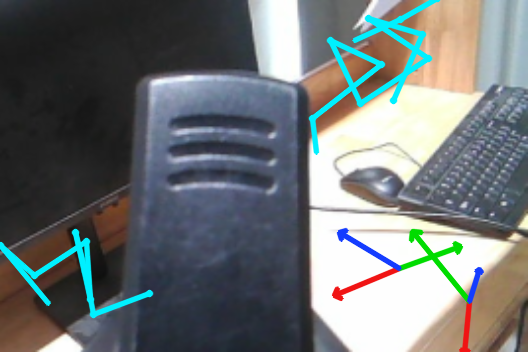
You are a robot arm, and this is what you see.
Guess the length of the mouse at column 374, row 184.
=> 3.3 inches.
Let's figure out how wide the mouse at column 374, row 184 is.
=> 2.2 inches.
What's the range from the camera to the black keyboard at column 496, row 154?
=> 34.4 inches.
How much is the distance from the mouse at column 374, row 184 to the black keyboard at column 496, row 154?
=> 7.5 inches.
